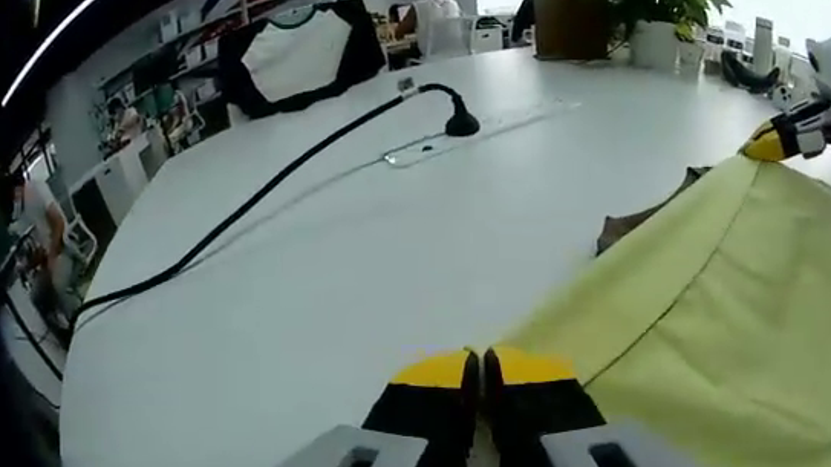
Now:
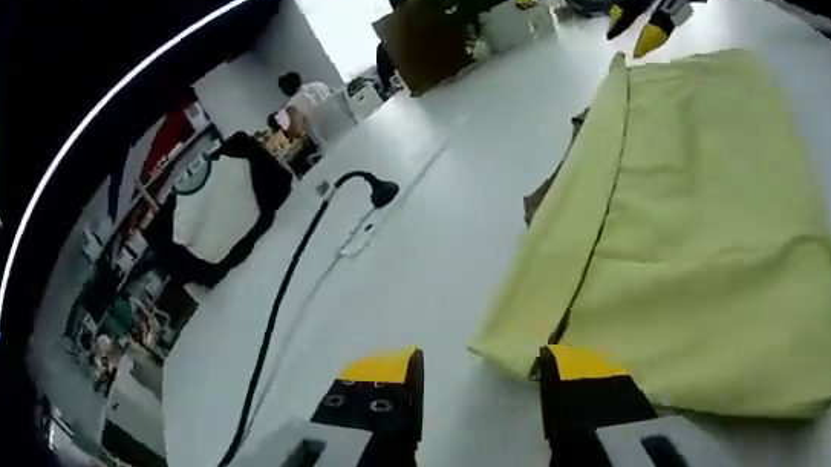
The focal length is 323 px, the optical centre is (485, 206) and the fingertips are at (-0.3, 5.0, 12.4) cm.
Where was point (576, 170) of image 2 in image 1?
[676, 223]
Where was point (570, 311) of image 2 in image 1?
[600, 375]
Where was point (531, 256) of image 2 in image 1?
[593, 294]
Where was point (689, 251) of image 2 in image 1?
[741, 384]
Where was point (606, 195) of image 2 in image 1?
[695, 269]
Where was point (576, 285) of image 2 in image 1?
[620, 351]
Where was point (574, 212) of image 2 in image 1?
[657, 268]
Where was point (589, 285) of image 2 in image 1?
[633, 360]
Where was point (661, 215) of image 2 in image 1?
[738, 327]
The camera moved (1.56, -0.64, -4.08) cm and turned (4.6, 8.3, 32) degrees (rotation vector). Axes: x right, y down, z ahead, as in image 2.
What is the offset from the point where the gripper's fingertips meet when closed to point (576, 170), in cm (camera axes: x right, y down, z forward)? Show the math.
Same point in image 1: (676, 223)
Lens distortion: too large to triangulate
Estimated depth ~ 23.1 cm
Right of the camera ~ 6.7 cm
Down from the camera ~ -2.6 cm
From the fingertips = (right, down, depth) - fingertips = (6.7, -2.6, 23.1) - (-0.3, 5.0, 12.4) = (7.0, -7.6, 10.7) cm
Between the fingers? no
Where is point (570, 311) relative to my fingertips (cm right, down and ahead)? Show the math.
Same point in image 1: (600, 375)
Lens distortion: too large to triangulate
Estimated depth ~ 14.9 cm
Right of the camera ~ 4.1 cm
Down from the camera ~ 5.2 cm
From the fingertips = (right, down, depth) - fingertips = (4.1, 5.2, 14.9) - (-0.3, 5.0, 12.4) = (4.4, 0.2, 2.5) cm
Between the fingers? no
